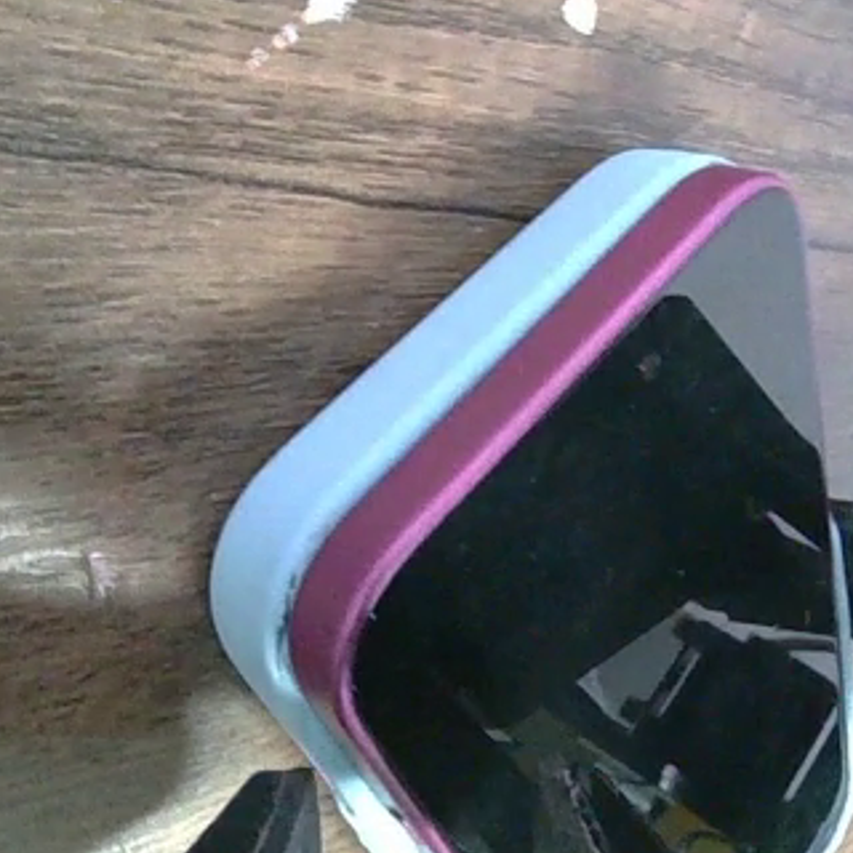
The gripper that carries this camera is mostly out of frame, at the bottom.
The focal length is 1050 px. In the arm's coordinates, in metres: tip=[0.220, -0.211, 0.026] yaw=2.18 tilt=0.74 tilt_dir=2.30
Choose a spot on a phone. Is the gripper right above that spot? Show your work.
Phone: pixel (550, 545)
Going straight down, the gripper lands at: (422, 825)
Error right in the picture ~ 0.017 m
Error up in the picture ~ 0.024 m
Picture right, in the arm's axes = (cos(yaw), sin(yaw)) = (cos(2.18), sin(2.18)) = (-0.572, 0.820)
Picture up, in the arm's axes = (-sin(yaw), cos(yaw)) = (-0.820, -0.572)
Move = error right * picture right + error up * picture up = 0.017 * (-0.572, 0.820) + 0.024 * (-0.820, -0.572) = (-0.029, 0.000) m
Goal = tip + move = (0.220, -0.211) + (-0.029, 0.000) = (0.191, -0.211) m
Distance to move = sqrt((-0.029)**2 + 0.000**2) = 0.029 m
Lined up (within 0.02 m)? 0.029 >= 0.02, so no
